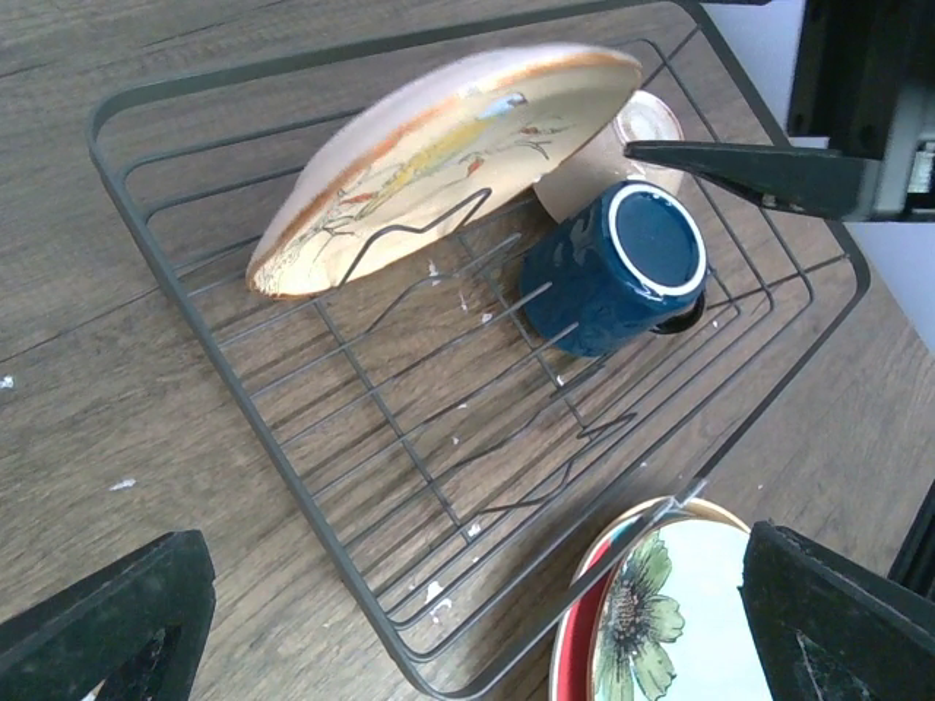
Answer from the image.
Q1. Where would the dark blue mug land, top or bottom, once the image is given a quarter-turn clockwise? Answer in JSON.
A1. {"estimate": "bottom"}

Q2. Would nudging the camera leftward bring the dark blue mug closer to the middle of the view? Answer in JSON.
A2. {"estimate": "no"}

